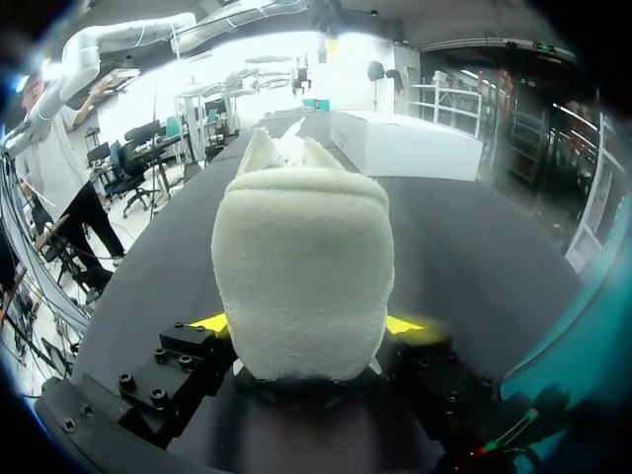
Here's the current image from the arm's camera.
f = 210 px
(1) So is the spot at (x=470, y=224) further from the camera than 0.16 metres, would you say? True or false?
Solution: true
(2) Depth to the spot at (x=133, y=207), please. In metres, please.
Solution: 2.217 metres
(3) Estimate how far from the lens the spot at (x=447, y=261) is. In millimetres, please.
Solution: 176 millimetres
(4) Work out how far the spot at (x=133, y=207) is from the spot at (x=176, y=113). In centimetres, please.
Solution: 173.6 centimetres
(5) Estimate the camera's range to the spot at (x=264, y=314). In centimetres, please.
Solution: 6.5 centimetres
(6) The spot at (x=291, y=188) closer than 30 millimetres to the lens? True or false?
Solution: false
